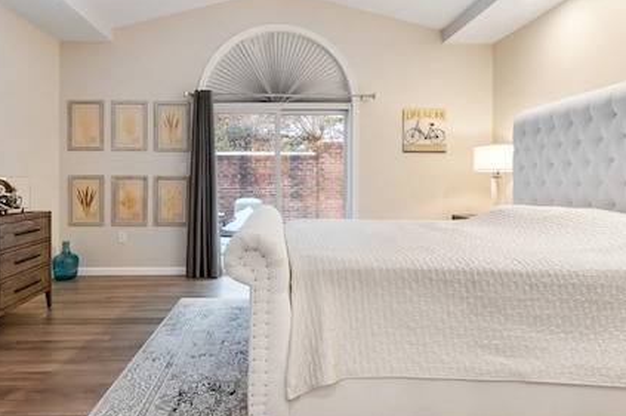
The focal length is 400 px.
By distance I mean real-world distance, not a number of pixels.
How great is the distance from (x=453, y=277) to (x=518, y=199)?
2171mm

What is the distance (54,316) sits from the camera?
2.74 m

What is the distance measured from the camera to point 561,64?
316 cm

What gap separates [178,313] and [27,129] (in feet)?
7.25

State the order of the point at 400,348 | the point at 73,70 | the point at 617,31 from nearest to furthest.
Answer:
the point at 400,348 → the point at 617,31 → the point at 73,70

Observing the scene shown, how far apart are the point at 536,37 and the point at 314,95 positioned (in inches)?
78.4

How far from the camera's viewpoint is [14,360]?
2.05 meters

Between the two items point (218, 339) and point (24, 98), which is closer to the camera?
point (218, 339)

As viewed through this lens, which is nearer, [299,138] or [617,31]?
[617,31]

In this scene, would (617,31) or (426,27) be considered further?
(426,27)

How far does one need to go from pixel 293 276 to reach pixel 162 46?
346 cm

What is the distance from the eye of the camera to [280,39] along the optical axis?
4022mm

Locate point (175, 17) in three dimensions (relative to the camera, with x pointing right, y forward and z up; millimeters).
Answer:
(-1445, 3878, 1994)

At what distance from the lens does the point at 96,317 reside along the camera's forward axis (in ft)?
8.92

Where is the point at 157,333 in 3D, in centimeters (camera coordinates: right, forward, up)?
(-99, 246, -79)

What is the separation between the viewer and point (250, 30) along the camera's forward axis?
12.9 ft

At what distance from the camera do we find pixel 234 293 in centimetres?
341

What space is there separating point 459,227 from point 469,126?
2.18 meters

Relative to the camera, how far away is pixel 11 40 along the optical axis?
300cm

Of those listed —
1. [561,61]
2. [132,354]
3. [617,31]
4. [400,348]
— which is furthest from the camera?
[561,61]

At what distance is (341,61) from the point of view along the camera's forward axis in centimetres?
405

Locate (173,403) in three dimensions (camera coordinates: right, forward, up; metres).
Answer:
(-0.61, 1.72, -0.84)

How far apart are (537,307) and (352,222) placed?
1224mm
